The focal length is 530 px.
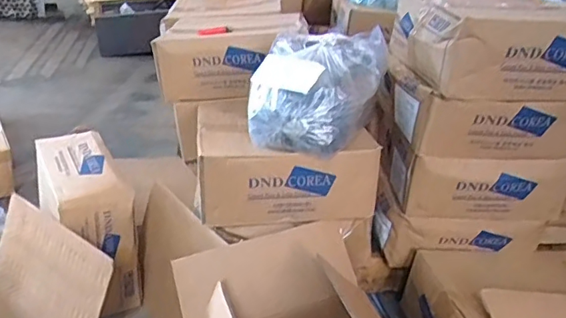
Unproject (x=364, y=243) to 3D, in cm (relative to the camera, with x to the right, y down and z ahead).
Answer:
(16.2, 16.9, 105.2)

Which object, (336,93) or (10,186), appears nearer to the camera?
(336,93)

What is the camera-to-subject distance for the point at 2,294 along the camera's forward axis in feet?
3.311

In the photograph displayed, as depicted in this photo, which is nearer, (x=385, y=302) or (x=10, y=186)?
(x=385, y=302)

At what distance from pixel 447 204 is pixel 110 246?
0.654 meters

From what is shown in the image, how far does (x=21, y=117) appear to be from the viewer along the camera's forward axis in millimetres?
2154

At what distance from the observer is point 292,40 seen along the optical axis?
3.398 ft

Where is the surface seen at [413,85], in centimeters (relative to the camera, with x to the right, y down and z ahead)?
(23.9, -13.5, 96.3)

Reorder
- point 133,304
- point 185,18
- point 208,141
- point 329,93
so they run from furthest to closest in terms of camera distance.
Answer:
point 185,18 > point 133,304 > point 208,141 > point 329,93

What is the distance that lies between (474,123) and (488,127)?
1.33 inches

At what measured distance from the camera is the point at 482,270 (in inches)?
41.06

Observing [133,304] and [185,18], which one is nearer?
[133,304]

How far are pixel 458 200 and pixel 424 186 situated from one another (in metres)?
0.077

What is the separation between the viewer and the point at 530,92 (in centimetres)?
93.7

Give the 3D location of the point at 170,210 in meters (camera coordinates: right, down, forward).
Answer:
(-0.231, 0.105, 1.078)

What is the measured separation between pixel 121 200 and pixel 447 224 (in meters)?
0.636

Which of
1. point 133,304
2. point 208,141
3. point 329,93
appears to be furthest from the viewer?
point 133,304

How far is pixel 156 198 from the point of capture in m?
1.126

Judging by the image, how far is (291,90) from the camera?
88.8 centimetres

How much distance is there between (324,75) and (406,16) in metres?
0.264

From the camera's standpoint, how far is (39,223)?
97.9cm

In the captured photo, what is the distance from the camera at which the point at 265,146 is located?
0.930 metres

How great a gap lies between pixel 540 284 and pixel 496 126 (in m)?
0.342
